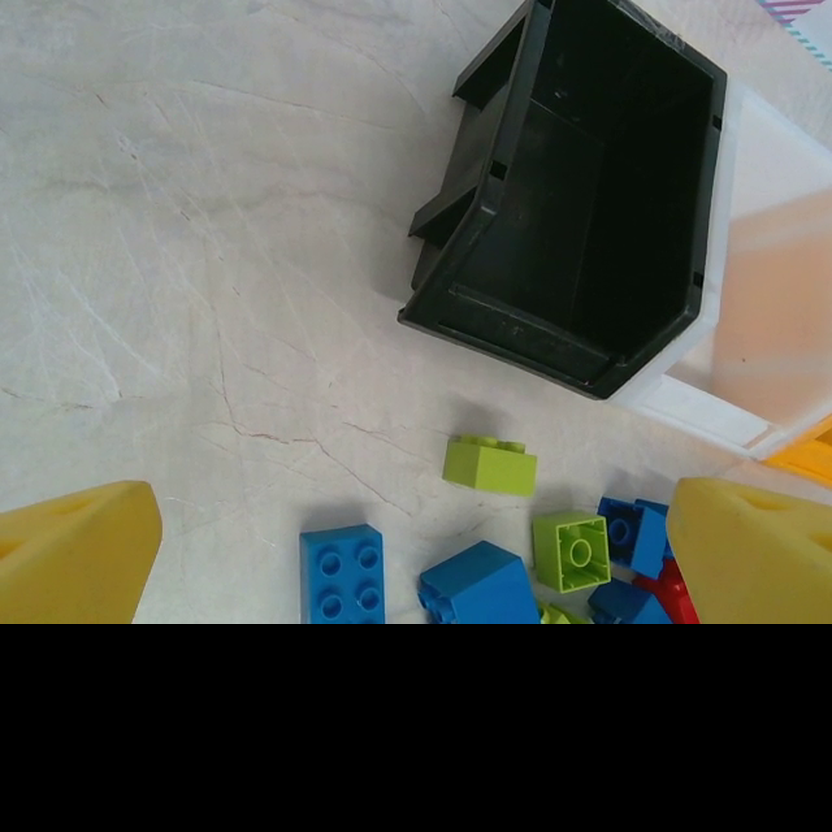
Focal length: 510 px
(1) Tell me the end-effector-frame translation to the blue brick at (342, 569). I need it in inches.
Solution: 1.1 in to the left, then 4.4 in down, then 2.8 in forward
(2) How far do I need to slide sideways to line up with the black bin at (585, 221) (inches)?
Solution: 4.3 in to the right
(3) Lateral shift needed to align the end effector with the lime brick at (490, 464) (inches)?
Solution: 1.4 in to the right
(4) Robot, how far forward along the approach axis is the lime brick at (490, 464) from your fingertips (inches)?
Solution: About 4.3 in
